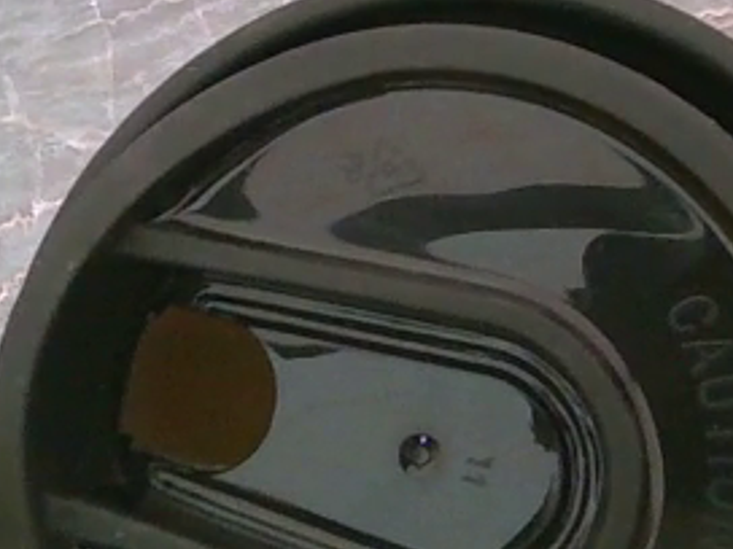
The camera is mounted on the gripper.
[request] What is the direct line distance between the point at (534, 313) and the round black lid @ (478, 431) (centimeters)?
[reply] Between the point at (534, 313) and the round black lid @ (478, 431), the distance is 1.3 cm.
[request] What's the depth of the round black lid @ (478, 431) in this frame (centimeters)?
[reply] The depth at the round black lid @ (478, 431) is 9.8 cm.
[request] the depth at the point at (262, 386) (centimeters)?
[reply] The z-distance from the camera to the point at (262, 386) is 10.4 cm.
[request] Checking: how far is the point at (346, 391) from my camera right now (centimeters)?
[reply] From the viewpoint of this photo, the point at (346, 391) is 10.1 cm away.
[request] How far is the point at (556, 197) located from the point at (276, 531) (centimeters)?
[reply] distance from the point at (556, 197) to the point at (276, 531) is roughly 4.1 cm
[request] Judging from the image, how far is the point at (370, 36) from the point at (262, 386) (centimeters)?
[reply] The estimated distance from the point at (262, 386) to the point at (370, 36) is 3.5 cm.
